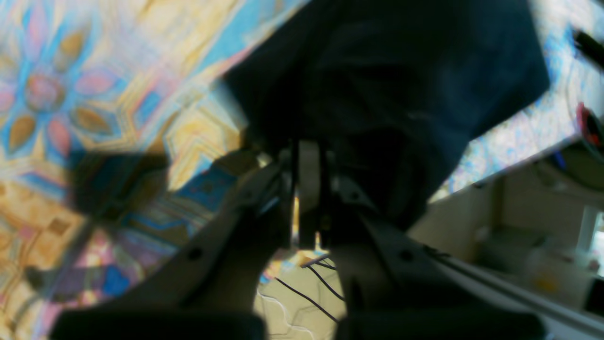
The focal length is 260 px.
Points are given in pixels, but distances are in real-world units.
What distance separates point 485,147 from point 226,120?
0.33 m

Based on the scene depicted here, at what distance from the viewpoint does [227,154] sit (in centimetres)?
16.6

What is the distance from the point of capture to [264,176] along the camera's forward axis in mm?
98

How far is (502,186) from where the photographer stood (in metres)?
2.21

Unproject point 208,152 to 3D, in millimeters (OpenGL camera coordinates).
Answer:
(-61, 12, -161)

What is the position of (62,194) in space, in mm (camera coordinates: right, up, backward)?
(-126, -12, -131)

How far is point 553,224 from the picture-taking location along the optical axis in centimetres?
191.7

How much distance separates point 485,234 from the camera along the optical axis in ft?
7.51

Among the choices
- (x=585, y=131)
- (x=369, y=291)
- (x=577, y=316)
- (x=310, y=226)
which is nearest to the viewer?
(x=369, y=291)

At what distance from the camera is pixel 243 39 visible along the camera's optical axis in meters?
0.15

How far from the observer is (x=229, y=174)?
0.17 m

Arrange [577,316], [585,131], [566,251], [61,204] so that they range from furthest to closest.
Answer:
1. [566,251]
2. [585,131]
3. [577,316]
4. [61,204]

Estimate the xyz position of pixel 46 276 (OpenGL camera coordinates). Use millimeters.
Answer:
(-140, -56, -136)

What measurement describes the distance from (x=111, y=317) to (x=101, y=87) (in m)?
0.13

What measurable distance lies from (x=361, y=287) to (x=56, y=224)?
15.8cm

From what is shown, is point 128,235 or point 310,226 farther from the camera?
point 128,235

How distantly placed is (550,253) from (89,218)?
2652mm

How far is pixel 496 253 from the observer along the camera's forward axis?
217.0 centimetres

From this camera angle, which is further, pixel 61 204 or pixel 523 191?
pixel 523 191

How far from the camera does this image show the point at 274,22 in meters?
0.16

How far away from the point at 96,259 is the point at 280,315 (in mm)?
1251

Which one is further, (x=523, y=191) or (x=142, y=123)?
(x=523, y=191)

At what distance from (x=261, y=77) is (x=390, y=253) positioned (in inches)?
5.02
